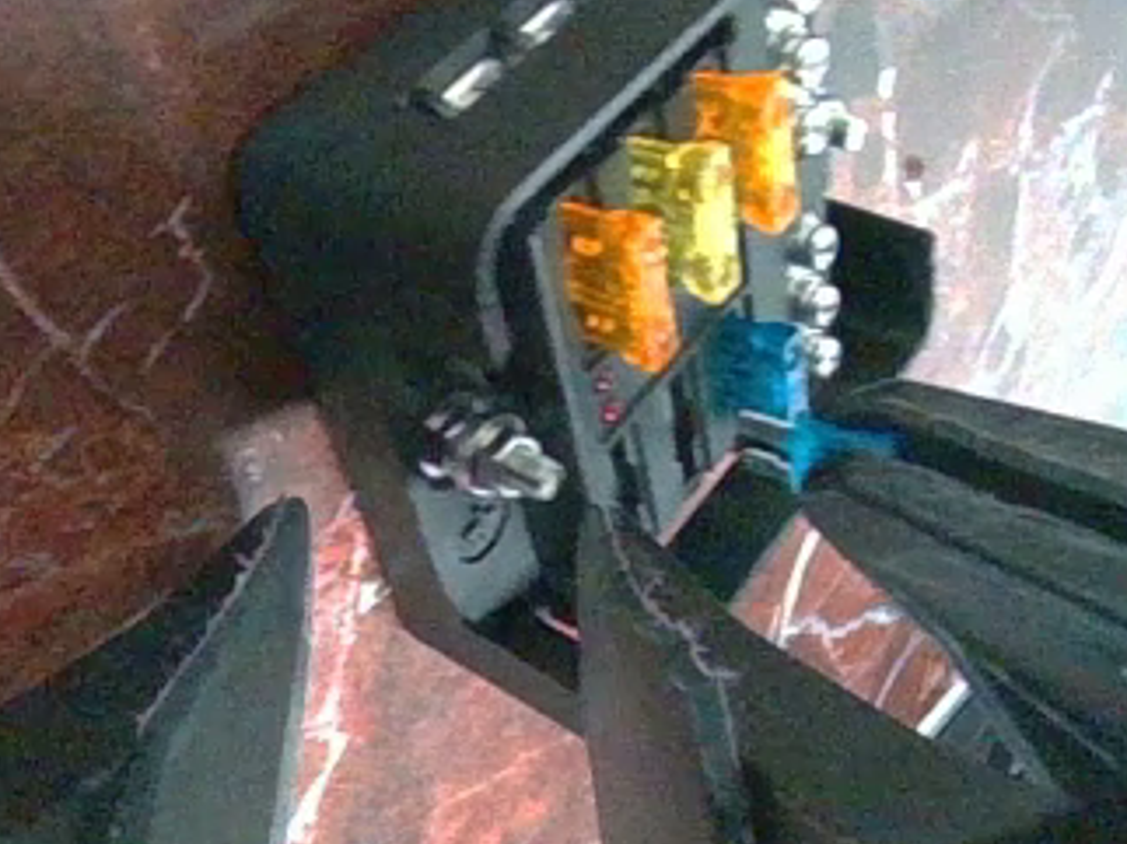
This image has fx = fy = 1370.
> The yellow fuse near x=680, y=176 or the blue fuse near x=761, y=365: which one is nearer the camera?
yellow fuse
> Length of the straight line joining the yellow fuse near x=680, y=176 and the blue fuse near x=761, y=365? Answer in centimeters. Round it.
4
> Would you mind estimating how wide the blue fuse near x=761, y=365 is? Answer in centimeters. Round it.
1
